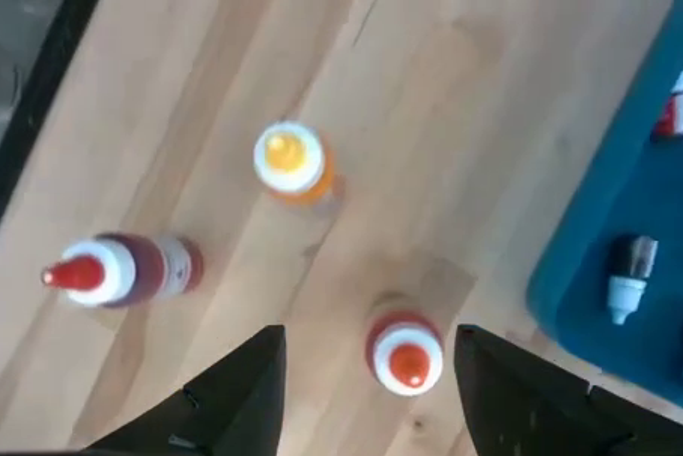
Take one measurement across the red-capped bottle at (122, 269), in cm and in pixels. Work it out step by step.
Physical size ≈ 3.2 cm
Endpoints: (122, 234), (122, 306)
Apparent size = 306 - 234 = 72 px
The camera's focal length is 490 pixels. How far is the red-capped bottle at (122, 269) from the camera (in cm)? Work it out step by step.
Distance = focal length × physical size / apparent size = 490 × 3.2 / 72 = 21.8 cm
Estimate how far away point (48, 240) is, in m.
0.300
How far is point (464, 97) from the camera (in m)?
0.280
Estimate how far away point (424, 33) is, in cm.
28.0
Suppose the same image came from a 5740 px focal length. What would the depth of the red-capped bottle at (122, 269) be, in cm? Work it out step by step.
Distance = focal length × physical size / apparent size = 5740 × 3.2 / 72 = 255.1 cm
